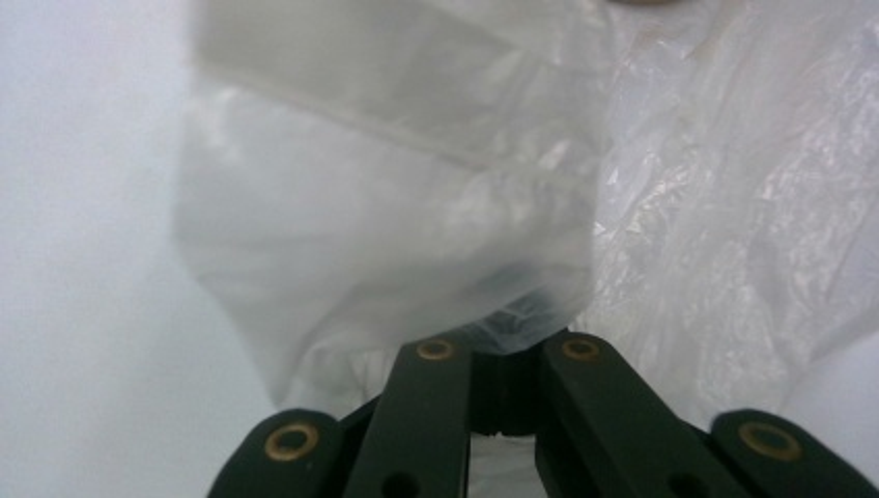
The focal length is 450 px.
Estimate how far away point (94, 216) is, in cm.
13.3
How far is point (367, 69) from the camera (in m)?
0.130
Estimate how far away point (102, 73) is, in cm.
14.7
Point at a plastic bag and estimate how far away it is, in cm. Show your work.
Position in the image: (386, 210)
Edges: (179, 206), (593, 206)
Apparent size = 593 - 179 = 414 px
Physical size: about 11.0 cm
Distance = focal length * physical size / apparent size = 450 * 11.0 / 414 = 12.0 cm
